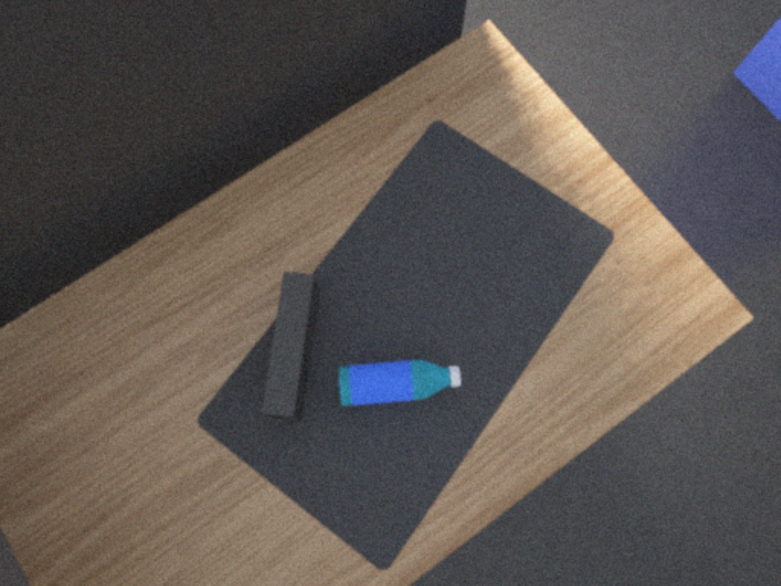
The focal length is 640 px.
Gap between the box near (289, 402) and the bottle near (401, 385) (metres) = 0.049
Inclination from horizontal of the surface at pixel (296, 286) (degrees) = 0
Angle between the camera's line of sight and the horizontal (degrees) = 75
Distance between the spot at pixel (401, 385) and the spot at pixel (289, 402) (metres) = 0.161
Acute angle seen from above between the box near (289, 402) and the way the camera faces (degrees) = 9
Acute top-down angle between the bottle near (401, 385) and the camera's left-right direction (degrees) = 5
